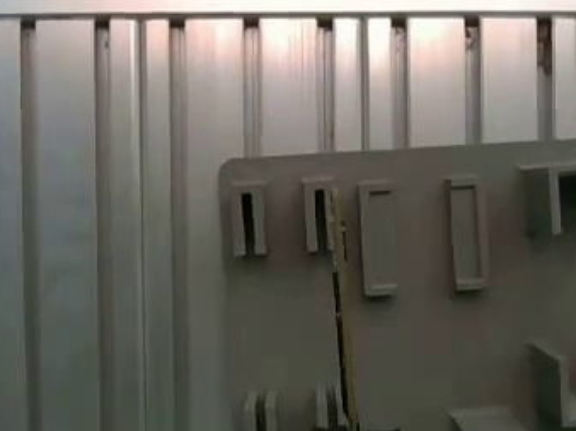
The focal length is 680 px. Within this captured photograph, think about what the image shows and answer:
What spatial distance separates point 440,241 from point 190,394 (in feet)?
0.516

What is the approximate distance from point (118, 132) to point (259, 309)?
121 mm

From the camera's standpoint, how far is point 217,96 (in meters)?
0.363

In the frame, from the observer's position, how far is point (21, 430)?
1.211 feet

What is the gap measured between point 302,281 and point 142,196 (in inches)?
3.83

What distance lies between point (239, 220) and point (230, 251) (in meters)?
0.028

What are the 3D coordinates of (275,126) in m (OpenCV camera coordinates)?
(-0.007, -0.048, 0.363)

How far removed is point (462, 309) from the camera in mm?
356

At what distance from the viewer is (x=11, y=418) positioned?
0.369m

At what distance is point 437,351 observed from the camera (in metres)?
0.357

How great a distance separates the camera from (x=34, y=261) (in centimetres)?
36.8

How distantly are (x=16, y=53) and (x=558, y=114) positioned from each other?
0.965 feet

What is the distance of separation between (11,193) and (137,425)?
0.465 feet

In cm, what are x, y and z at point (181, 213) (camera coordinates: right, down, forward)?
(-5.7, -0.1, 36.7)

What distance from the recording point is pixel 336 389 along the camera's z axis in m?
0.358

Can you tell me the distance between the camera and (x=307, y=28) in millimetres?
362

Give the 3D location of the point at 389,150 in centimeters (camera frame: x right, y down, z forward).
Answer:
(5.4, -3.4, 35.5)

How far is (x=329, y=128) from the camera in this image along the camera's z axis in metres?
0.365
